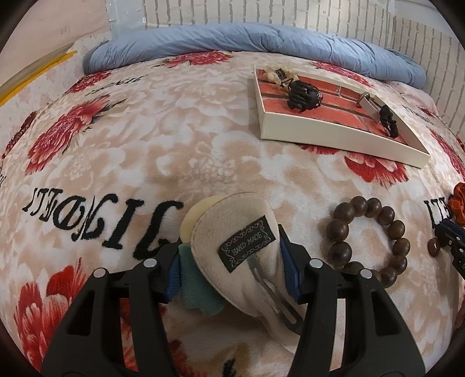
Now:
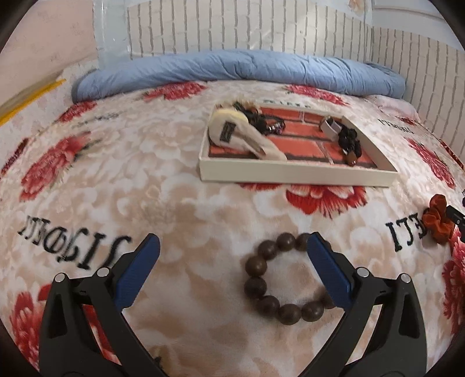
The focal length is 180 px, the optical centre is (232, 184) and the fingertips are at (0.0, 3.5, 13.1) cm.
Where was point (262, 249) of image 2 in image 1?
[342, 212]
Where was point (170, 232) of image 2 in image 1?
[233, 193]
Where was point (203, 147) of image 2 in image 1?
[262, 102]
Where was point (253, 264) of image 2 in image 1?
[337, 227]
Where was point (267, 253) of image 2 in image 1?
[347, 216]
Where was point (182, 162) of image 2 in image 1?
[230, 119]
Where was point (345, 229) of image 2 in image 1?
[397, 200]
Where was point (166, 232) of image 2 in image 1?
[228, 193]
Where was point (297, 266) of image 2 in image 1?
[368, 232]
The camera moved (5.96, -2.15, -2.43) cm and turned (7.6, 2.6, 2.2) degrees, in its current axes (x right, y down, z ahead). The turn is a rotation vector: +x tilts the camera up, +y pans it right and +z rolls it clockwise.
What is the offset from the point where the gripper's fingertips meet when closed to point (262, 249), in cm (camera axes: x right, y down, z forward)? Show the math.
In image 1: (342, 212)
Lens distortion: too large to triangulate
Depth by eye ≈ 15.1 cm
Right of the camera ≈ 2.6 cm
Down from the camera ≈ 5.7 cm
From the fingertips = (right, down, depth) − fingertips = (2.6, 5.7, 15.1) − (0.0, 3.5, 13.1) = (2.6, 2.2, 2.0) cm
Would the fingertips close on that exact spot? no
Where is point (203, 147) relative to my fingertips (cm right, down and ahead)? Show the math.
In image 1: (262, 102)
Lens distortion: small
Without the rotation = (262, 102) rotated by (-7.6, -2.6, -2.2) degrees = (250, 129)
Shift in x = 250 − 203 = 47 px
Pixels from centre = 250 − 232 = 18 px
Depth = (focal length × move right − pixels from centre × move ahead) / shift = (180 × 5.96 − 18 × (-2.43)) / 47 = (1072.8 − (-43.74)) / 47 = 1116.54 / 47 = 23.8 cm
Right of the camera ≈ -3.9 cm
Down from the camera ≈ -5.0 cm
From the fingertips = (right, down, depth) − fingertips = (-3.9, -5.0, 23.8) − (0.0, 3.5, 13.1) = (-3.9, -8.5, 10.7) cm
Would the fingertips close on that exact spot? no
